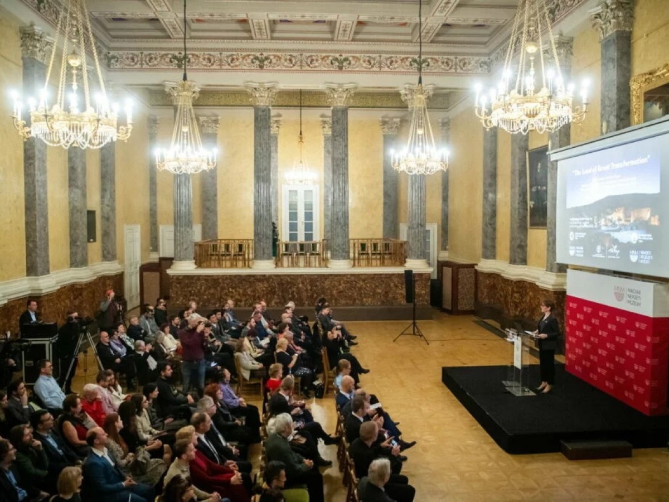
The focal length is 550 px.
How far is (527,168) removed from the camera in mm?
11746

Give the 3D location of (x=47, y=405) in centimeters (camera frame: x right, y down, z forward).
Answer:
(-318, 170, 611)

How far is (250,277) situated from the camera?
13800 mm

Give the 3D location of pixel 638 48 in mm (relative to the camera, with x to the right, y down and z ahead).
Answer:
(4480, -2991, 8079)

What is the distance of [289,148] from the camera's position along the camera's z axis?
59.7 ft

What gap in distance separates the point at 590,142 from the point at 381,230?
1121cm

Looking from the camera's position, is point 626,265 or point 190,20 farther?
point 190,20

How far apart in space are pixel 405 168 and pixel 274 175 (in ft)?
26.2

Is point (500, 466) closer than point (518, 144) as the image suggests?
Yes

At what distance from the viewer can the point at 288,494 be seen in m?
4.28

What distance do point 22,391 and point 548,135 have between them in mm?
9559

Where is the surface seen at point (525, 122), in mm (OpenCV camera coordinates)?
(2446, -1647, 7026)

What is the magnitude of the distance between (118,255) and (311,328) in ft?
19.2

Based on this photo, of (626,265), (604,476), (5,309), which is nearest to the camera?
(604,476)

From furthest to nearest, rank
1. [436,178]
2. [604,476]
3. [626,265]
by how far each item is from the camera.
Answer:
1. [436,178]
2. [626,265]
3. [604,476]

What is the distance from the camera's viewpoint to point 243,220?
720 inches

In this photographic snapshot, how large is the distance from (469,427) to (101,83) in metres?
6.07

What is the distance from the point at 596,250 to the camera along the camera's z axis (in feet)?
24.6

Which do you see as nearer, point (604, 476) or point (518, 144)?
point (604, 476)

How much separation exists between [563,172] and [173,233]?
41.0ft

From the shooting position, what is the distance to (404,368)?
30.9ft

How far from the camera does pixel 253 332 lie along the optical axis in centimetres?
936

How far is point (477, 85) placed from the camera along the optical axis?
700 cm
